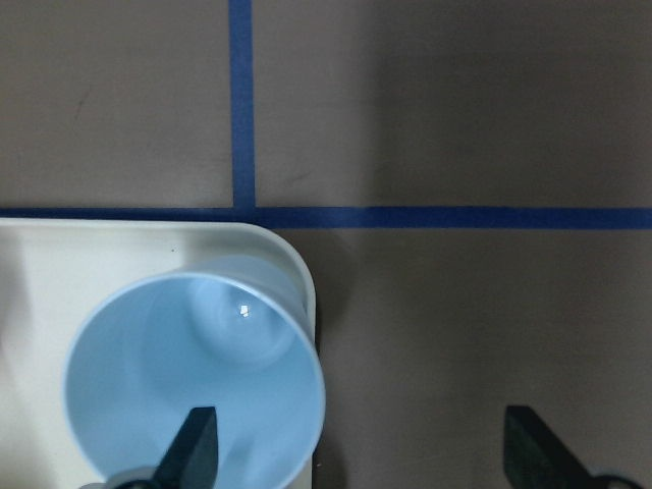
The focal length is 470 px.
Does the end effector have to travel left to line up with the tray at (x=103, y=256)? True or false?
True
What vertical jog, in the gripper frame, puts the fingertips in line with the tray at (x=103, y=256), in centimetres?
Up: 4.7 cm
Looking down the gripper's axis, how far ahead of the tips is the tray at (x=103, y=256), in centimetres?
5.7 cm
